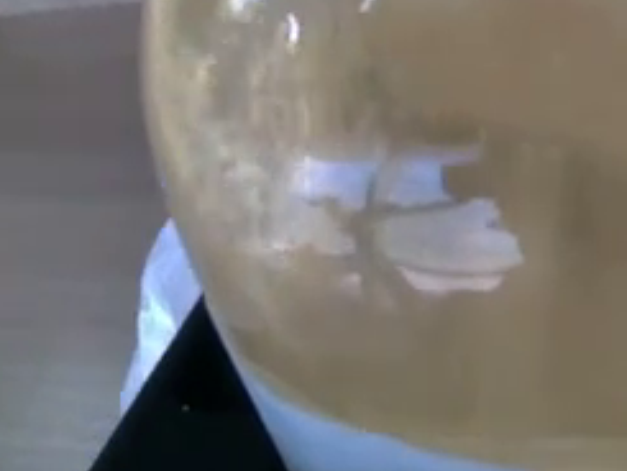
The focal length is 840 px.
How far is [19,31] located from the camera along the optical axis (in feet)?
2.900

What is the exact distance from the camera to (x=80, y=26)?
0.854m

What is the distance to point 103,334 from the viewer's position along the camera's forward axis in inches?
25.16

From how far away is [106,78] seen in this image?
806mm

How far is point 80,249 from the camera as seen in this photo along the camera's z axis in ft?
2.271
